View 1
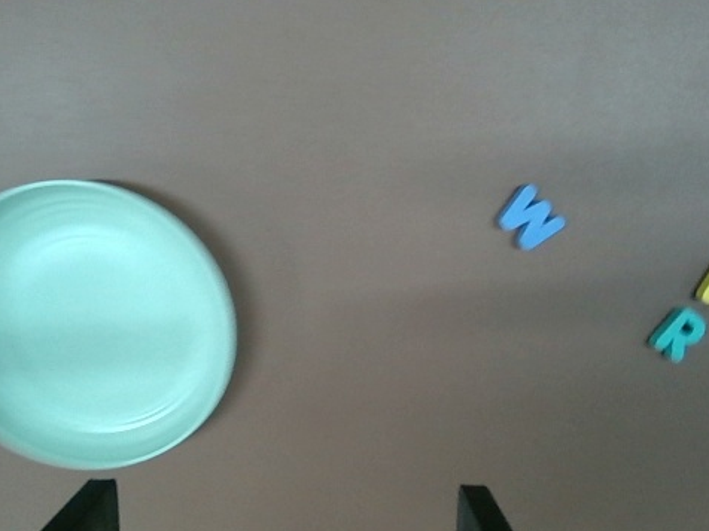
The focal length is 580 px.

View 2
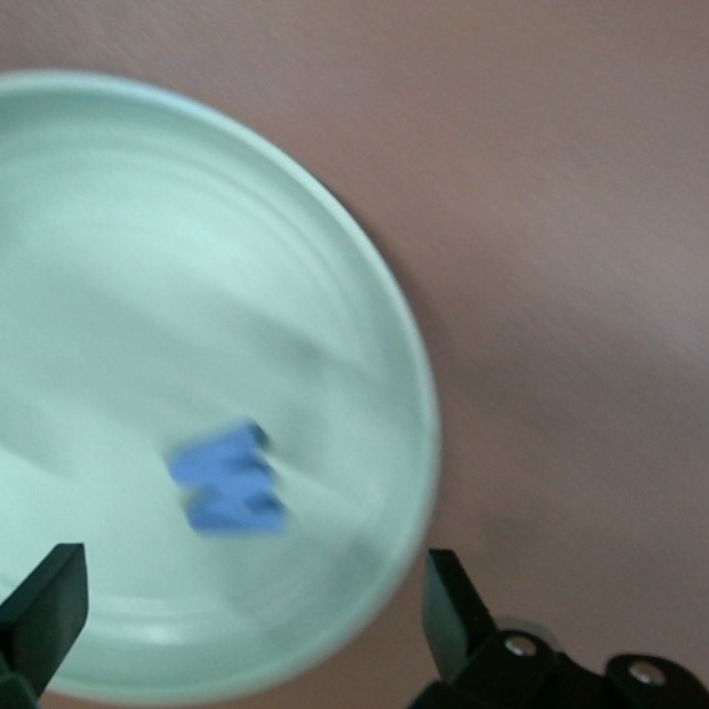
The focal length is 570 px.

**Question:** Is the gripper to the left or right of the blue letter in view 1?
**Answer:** left

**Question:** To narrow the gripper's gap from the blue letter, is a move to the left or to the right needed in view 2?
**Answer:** left

